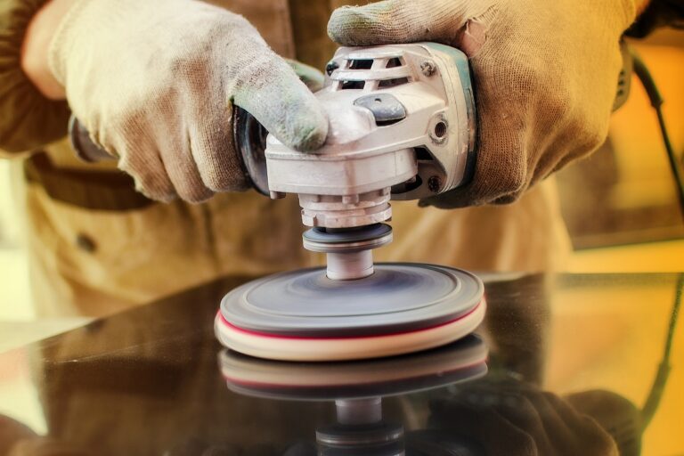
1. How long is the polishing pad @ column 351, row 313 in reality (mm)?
roughly 129mm
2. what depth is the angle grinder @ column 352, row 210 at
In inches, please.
roughly 21.4in
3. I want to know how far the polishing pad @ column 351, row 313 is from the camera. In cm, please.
roughly 55.2cm
